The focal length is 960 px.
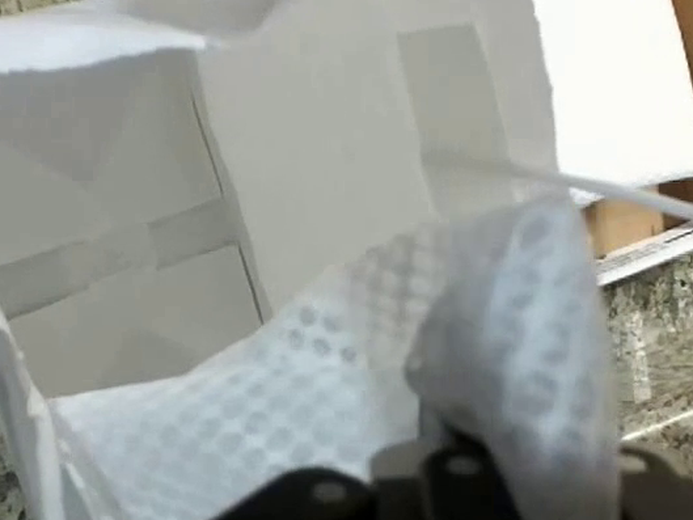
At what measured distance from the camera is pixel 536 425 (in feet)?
0.416

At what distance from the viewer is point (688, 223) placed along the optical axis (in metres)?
0.686

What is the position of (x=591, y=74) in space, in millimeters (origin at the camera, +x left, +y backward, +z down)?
(-149, -601, -112)

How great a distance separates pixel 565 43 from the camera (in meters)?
0.594

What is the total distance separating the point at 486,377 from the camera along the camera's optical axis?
5.24 inches

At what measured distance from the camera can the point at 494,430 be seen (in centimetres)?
13.1

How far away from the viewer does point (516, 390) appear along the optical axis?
0.130 m

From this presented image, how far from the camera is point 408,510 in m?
0.125

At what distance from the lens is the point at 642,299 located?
688 mm

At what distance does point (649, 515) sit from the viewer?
0.383ft

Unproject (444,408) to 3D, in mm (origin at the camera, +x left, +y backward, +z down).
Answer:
(-15, -146, 23)

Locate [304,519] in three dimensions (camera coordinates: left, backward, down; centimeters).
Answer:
(0.5, -11.3, 3.1)
